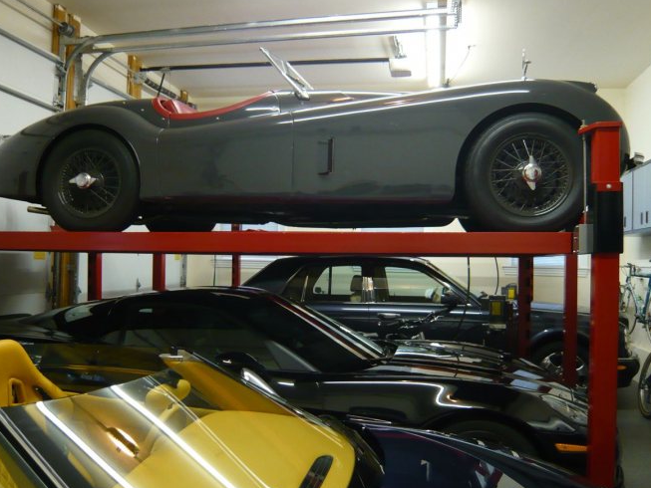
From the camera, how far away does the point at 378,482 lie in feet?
4.96

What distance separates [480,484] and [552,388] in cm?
158

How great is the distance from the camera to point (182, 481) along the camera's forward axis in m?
1.21

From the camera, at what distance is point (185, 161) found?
3.00 metres

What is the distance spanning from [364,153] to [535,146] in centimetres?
89

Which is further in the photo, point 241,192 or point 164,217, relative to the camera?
point 164,217

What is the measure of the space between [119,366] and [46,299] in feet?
13.2

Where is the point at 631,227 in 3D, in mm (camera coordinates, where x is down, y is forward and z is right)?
(-230, 7212, 4289)

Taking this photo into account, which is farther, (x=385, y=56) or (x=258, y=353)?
(x=385, y=56)

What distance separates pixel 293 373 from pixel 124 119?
1835mm

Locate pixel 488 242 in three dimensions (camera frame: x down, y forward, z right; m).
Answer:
(-0.01, 2.52, 0.80)

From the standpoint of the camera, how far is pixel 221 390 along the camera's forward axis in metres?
1.76

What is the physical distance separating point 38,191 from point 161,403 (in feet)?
7.79

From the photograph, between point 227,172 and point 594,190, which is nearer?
point 594,190

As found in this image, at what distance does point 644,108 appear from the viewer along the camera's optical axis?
7.97 metres

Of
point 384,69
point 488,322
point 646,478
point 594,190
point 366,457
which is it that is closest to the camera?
point 366,457

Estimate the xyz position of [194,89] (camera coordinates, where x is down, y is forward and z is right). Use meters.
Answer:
(-2.86, 9.48, -2.41)

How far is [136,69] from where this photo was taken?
7.92 m

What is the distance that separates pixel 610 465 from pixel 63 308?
3454 mm

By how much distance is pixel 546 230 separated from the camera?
8.65 ft

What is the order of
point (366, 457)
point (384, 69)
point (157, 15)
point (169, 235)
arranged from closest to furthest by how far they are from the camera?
point (366, 457) → point (169, 235) → point (157, 15) → point (384, 69)

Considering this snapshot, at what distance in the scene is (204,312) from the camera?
3030 millimetres

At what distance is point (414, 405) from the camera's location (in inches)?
102
